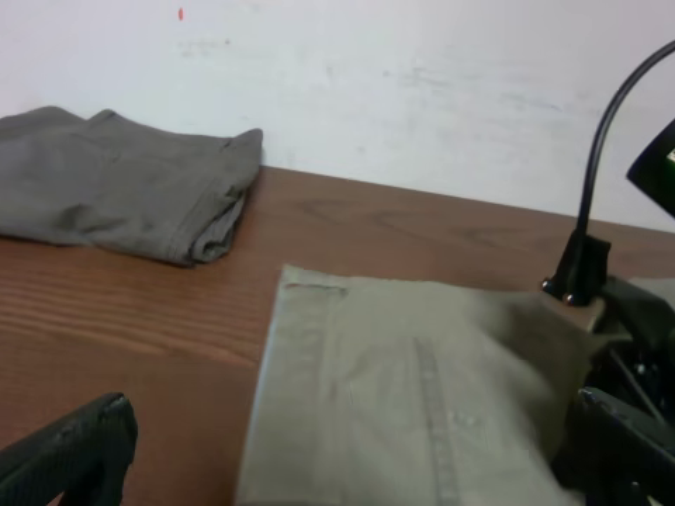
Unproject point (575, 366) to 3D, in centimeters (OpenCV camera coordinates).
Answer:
(19.2, 9.1, 35.9)

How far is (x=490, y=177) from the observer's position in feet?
1.952

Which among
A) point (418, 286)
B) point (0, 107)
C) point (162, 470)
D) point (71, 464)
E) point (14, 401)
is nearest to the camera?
point (71, 464)

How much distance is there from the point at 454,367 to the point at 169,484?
20.4 centimetres

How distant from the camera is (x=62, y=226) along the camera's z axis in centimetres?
38.7

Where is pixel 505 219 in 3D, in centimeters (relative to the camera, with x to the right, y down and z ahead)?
(21.5, -4.2, 57.7)

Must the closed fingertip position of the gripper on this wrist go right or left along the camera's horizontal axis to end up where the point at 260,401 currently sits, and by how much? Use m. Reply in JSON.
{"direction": "left", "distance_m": 0.050}

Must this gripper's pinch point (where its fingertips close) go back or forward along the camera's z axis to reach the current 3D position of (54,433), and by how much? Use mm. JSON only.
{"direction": "back", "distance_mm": 21}

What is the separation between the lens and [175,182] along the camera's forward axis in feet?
1.401

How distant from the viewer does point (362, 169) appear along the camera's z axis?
1.958ft

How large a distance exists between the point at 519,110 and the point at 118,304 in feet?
1.587

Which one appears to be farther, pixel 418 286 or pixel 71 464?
pixel 418 286

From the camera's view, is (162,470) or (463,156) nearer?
(162,470)

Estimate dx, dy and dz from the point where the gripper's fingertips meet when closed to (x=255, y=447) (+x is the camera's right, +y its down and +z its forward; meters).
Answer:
(-0.049, 0.078, 0.167)

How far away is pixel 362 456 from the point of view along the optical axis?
26.7 centimetres

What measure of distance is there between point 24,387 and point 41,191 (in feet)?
0.611

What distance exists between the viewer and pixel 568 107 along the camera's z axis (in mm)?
542

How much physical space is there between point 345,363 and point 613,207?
0.484 m

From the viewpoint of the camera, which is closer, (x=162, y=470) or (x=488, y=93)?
(x=162, y=470)

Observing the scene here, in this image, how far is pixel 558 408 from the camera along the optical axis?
1.044 feet

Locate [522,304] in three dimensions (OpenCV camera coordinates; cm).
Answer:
(17.3, 4.8, 42.1)

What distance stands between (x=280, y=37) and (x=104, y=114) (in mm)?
235

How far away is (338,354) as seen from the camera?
332mm

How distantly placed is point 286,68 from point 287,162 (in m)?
0.116

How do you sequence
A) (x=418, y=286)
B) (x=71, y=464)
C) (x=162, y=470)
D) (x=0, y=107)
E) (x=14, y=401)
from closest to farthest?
(x=71, y=464) → (x=162, y=470) → (x=14, y=401) → (x=418, y=286) → (x=0, y=107)

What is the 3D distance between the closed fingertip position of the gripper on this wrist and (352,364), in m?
0.235

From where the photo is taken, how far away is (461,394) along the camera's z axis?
0.314 m
